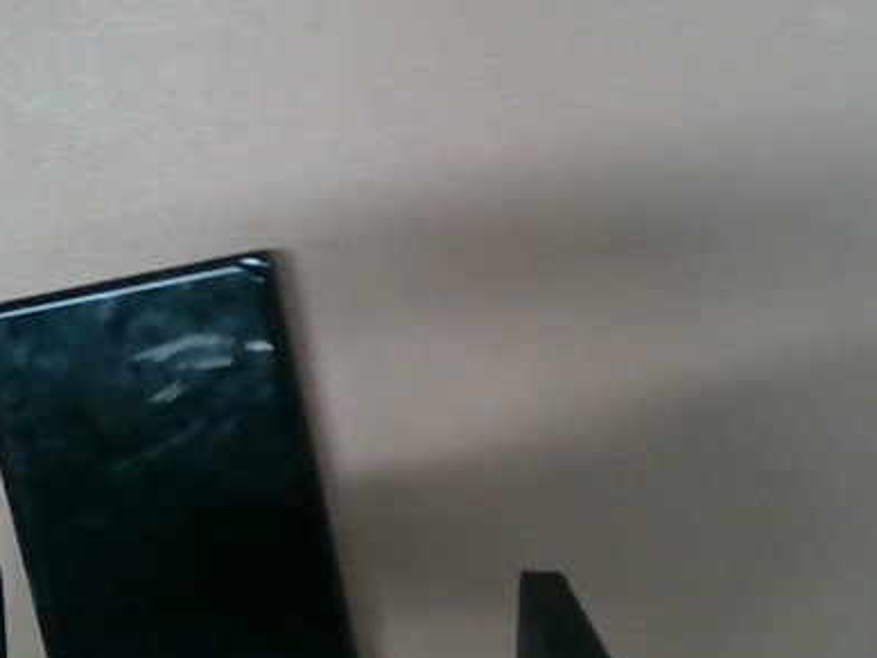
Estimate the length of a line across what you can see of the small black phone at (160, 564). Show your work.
Actual size ≈ 7.2 cm
Endpoints: (33, 591), (329, 529)
Size in the image = √((329 - 33)² + (591 - 529)²) = 302 px
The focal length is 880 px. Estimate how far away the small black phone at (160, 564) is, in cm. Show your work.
Distance = focal length · actual size / size in the image = 880 · 7.2 / 302 = 21.0 cm
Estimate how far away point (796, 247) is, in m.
0.20
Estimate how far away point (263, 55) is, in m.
0.20
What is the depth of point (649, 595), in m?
0.21
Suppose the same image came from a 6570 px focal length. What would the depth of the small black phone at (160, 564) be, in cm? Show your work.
Distance = focal length · actual size / size in the image = 6570 · 7.2 / 302 = 156.6 cm
